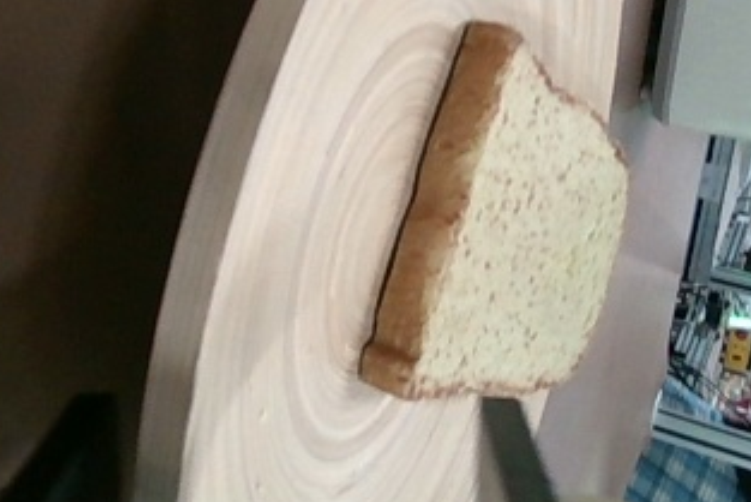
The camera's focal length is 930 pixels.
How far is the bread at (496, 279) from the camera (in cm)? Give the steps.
Physical span ≈ 10.7 cm
Opposite edges: (462, 392), (555, 87)
Apparent span = √((555 − 462)² + (392 − 87)²) = 319 px
Depth = focal length × physical span ÷ apparent span = 930 × 10.7 ÷ 319 = 31.2 cm
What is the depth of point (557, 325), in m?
0.379
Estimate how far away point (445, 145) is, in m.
0.286
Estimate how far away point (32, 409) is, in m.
0.174
